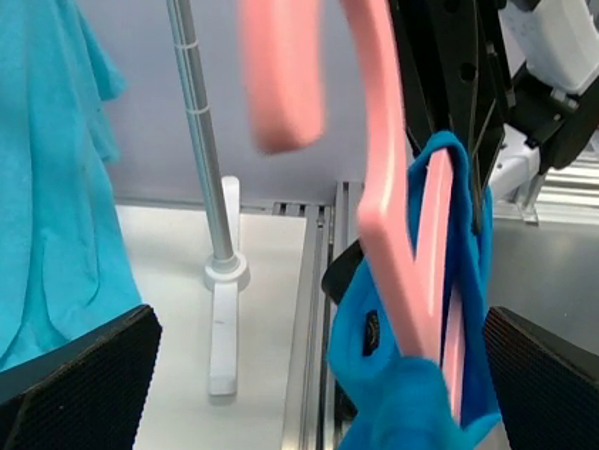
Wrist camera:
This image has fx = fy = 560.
Which is the closer of the two, pixel (470, 71) or pixel (289, 338)? Answer: The closer one is pixel (470, 71).
At what distance from the camera does pixel (473, 217) appear? Answer: About 27.5cm from the camera.
From where the camera is, is pixel (113, 254) the more distant one compared to pixel (451, 53)? Answer: Yes
What's the 3D distance pixel (578, 96) to pixel (470, 71)? Answer: 31.9cm
Range to pixel (197, 67)? Answer: Maybe 53.0cm.
Need depth of pixel (578, 96) from the camera. Answer: It's 52.6cm away.
how far is it pixel (289, 338) to pixel (473, 217) Answer: That's roughly 42.6cm.
